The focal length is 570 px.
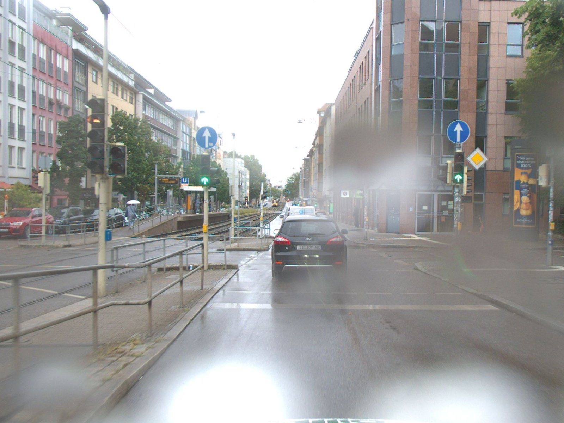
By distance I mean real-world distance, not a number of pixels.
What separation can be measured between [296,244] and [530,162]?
18927 millimetres

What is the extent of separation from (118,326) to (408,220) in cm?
2833

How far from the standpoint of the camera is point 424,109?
34370 mm

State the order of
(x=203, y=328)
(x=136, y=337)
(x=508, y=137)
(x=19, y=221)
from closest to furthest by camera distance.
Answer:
(x=136, y=337)
(x=203, y=328)
(x=508, y=137)
(x=19, y=221)

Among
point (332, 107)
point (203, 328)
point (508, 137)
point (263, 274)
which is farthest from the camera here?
point (332, 107)

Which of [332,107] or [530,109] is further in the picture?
[332,107]

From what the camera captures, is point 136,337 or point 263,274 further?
point 263,274

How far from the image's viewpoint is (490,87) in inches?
1344

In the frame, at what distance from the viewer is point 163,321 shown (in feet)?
26.8

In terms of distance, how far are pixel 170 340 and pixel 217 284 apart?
5236mm

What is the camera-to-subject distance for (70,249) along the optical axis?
24.1 m

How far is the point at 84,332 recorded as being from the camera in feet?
24.9

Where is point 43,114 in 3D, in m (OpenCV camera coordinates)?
(-20.31, -7.95, 49.64)

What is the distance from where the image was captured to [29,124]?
151 feet

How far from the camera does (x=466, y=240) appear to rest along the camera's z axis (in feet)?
91.2

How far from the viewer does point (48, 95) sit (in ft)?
166

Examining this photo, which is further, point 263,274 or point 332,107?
point 332,107

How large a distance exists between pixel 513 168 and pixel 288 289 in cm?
2004

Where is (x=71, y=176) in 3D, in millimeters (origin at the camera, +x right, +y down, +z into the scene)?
(-17004, -2733, 46946)

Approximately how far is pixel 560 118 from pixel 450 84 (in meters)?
11.8

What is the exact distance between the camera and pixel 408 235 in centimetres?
3214

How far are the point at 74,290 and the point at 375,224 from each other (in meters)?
28.5

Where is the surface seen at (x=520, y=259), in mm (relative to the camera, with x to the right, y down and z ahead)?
(7564, 1451, 17707)
